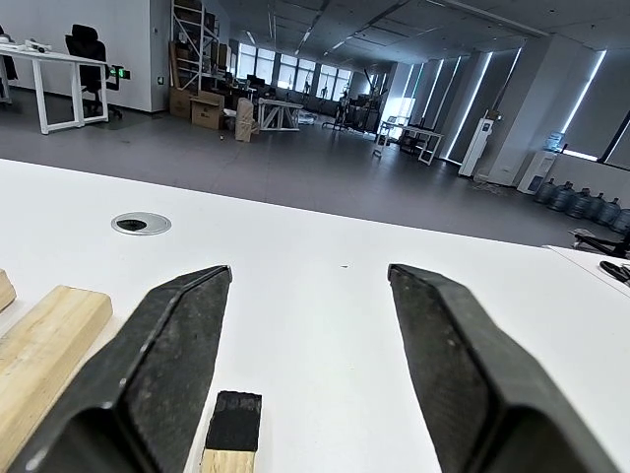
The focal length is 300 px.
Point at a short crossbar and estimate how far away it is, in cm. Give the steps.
Location: (233, 424)
Opposite edges: (209, 429), (258, 439)
Span in pixels = √((258 − 209)² + (439 − 429)²) = 50 px
Physical span ≈ 2.5 cm
Distance from the camera = focal length × physical span / span in pixels = 300 × 2.5 / 50 = 15.0 cm
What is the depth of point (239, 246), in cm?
33.4
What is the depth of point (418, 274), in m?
0.08
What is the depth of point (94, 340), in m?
0.19
